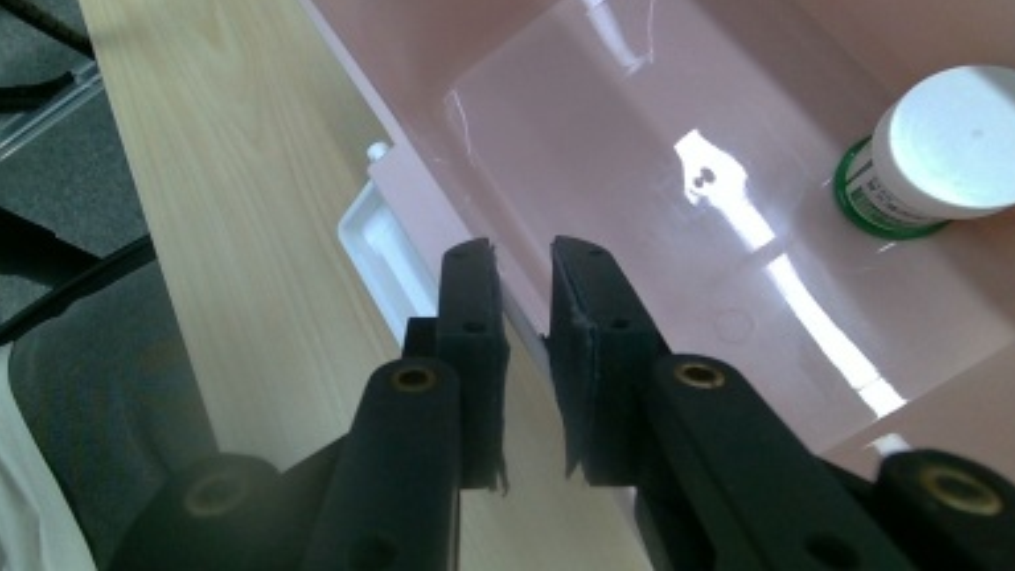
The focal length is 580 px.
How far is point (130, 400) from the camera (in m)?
0.341
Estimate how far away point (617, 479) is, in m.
0.080
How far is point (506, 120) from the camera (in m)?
0.256
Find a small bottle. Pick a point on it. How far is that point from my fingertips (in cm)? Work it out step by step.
Where the fingertips would meet: at (517, 286), depth ≈ 11.2 cm
Small bottle: at (942, 167), depth ≈ 16.2 cm
Forward = object depth − fingertip depth = 16.2 − 11.2 = 5.0 cm
Right of the fingertips ≈ 12.5 cm
Down from the fingertips ≈ -3.1 cm
Straight-line distance = √(forward² + right² + down²) = √(5.0² + 12.5² + (-3.1)²) = 13.8 cm
